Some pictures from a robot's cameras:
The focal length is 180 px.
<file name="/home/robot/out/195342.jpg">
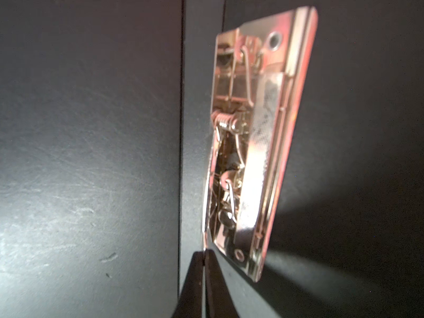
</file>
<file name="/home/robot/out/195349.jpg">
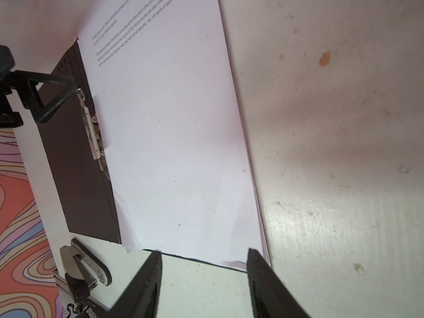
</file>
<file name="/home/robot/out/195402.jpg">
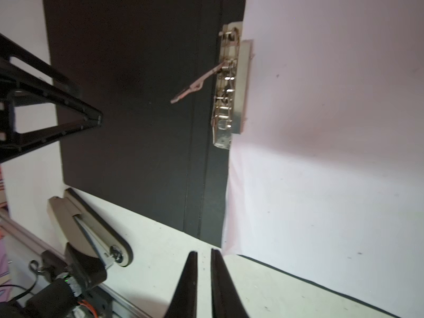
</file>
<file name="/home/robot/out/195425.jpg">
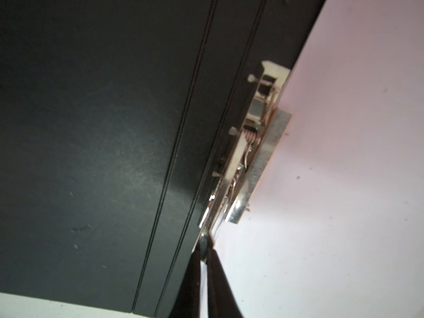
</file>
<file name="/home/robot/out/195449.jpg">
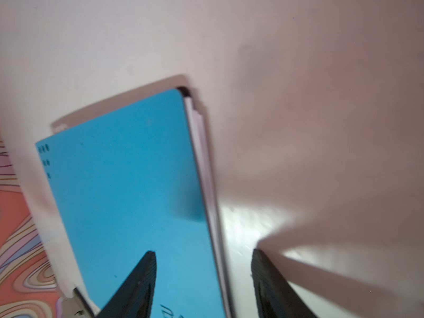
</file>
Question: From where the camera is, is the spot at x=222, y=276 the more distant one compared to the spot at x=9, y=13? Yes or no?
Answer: No

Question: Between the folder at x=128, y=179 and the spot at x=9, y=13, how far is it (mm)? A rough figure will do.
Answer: That's roughly 258 mm.

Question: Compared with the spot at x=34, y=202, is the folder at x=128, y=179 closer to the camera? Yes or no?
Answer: Yes

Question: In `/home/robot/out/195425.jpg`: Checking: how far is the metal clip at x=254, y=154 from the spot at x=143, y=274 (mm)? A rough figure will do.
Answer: roughly 120 mm

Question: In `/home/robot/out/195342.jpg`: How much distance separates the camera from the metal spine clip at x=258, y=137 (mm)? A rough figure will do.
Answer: Around 74 mm.

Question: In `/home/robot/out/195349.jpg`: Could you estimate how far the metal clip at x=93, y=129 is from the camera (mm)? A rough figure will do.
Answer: Roughly 261 mm.

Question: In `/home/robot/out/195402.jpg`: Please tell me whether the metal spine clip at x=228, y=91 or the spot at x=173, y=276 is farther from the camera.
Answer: The spot at x=173, y=276, by depth.

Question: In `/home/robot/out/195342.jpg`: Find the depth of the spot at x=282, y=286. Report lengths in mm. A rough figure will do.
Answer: Approximately 78 mm.

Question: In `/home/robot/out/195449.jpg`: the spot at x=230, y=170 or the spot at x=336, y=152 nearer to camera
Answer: The spot at x=336, y=152.

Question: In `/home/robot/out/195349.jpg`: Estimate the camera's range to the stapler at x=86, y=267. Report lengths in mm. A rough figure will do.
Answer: That's 366 mm.

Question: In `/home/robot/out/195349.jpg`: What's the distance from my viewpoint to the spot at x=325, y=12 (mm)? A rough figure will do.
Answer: It's about 113 mm away.

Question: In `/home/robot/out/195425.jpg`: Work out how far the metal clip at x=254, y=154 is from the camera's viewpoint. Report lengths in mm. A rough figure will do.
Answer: It's roughly 96 mm from the lens.

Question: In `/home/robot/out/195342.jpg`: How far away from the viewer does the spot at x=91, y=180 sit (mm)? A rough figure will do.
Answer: Depth: 94 mm.

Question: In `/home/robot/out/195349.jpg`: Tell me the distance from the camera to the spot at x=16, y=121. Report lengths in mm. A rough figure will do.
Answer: Estimated at 236 mm.

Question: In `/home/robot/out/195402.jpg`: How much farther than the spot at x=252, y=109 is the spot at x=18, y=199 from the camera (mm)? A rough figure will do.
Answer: Something like 210 mm.

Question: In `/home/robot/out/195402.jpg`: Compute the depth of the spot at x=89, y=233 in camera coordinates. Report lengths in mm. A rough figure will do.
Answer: It's about 269 mm away.

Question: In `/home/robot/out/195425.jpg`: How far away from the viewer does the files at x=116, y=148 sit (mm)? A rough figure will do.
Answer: Approximately 93 mm.

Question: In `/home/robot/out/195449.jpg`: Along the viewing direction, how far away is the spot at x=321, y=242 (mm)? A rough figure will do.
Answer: Looks like 77 mm.

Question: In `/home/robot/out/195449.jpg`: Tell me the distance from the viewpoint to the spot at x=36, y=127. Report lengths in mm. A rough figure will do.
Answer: 248 mm, roughly.

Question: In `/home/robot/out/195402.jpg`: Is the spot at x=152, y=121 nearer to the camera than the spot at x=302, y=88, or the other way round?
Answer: The spot at x=302, y=88 is closest.

